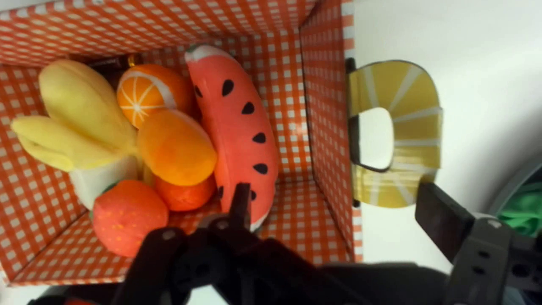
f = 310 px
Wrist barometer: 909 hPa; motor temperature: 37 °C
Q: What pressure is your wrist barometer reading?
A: My wrist barometer reads 909 hPa.
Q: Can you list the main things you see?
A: Checkered container, plush fruit, yellow handle-like piece, green item in a bin
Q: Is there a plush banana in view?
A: Yes, at the left.
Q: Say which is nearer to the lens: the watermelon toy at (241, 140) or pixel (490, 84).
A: The nearer one is the watermelon toy at (241, 140).
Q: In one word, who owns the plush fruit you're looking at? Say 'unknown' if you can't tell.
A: Unknown
